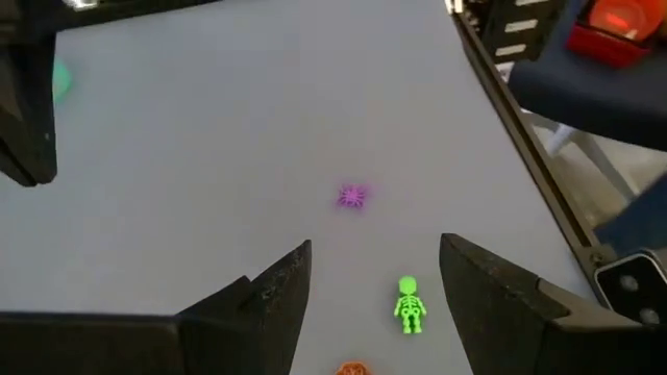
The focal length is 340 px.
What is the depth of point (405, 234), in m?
0.24
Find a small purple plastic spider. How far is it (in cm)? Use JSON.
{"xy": [352, 193], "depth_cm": 26.0}
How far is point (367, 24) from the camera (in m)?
0.36
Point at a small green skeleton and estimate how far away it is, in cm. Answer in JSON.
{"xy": [411, 308], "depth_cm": 20.8}
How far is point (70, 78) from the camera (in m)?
0.36
